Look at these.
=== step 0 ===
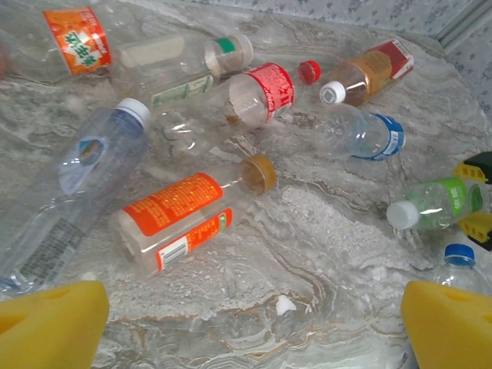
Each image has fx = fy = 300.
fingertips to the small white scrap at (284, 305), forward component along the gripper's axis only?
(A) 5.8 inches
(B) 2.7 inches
A

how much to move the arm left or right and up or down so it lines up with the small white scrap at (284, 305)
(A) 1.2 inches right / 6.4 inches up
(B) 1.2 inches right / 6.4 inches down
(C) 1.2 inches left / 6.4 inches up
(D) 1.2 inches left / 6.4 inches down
B

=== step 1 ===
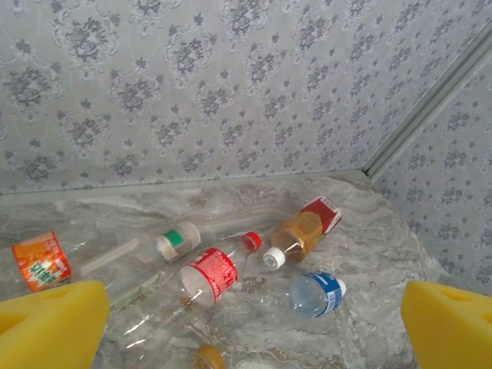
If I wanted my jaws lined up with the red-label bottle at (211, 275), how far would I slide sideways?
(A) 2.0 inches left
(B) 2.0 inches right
A

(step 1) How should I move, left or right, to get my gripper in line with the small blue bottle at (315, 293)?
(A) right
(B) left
A

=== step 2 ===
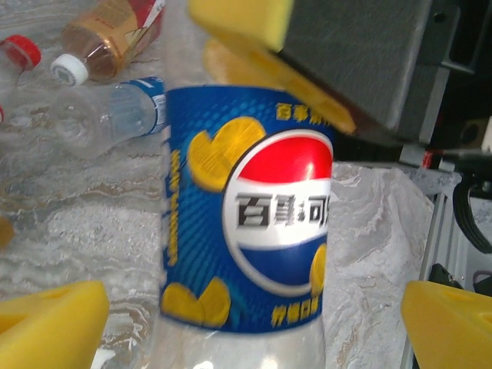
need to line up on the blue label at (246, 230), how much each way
0.1 inches left / 0.8 inches up

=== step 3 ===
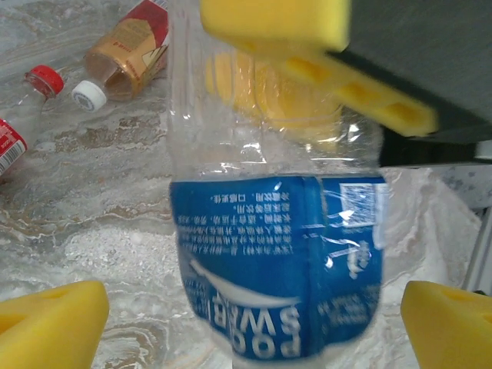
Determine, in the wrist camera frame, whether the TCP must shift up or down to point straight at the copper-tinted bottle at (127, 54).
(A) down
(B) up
B

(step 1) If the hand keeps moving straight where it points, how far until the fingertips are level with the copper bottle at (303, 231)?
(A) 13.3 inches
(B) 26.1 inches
A

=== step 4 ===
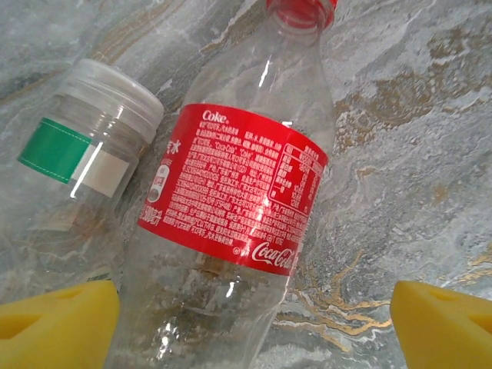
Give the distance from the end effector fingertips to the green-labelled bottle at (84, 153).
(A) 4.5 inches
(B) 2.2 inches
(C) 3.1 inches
C

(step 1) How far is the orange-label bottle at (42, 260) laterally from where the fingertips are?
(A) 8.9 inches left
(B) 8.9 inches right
A

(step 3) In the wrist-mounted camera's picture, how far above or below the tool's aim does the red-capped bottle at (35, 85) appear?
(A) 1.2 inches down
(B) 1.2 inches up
B

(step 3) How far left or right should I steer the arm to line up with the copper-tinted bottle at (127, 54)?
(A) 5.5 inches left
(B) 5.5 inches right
A

